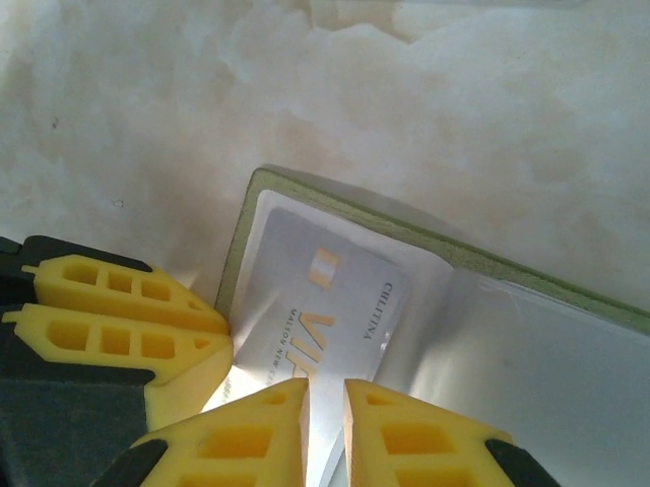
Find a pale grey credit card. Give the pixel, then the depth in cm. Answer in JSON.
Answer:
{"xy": [325, 294], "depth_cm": 13.1}

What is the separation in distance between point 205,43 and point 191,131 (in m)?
0.03

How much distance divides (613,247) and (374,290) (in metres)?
0.06

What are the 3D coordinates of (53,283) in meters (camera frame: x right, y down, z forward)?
(-0.080, 0.011, 0.116)

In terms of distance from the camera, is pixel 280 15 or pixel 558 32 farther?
pixel 280 15

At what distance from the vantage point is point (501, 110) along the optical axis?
4.31 inches

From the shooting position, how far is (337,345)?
0.422ft

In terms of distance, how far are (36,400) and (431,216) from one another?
0.11 metres

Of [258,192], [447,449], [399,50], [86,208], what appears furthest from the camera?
[86,208]

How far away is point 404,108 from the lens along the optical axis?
0.12 metres

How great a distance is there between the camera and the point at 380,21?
122 mm

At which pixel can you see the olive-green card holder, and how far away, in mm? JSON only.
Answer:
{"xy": [335, 198], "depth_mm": 131}

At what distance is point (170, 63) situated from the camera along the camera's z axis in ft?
0.52

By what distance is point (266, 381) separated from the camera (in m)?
0.14

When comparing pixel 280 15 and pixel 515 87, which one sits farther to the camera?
pixel 280 15

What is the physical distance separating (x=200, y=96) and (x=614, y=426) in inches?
6.56

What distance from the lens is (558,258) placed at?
105 millimetres

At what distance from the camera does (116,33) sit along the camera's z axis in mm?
169

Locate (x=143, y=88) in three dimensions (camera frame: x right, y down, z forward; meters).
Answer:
(-0.075, -0.066, 0.164)
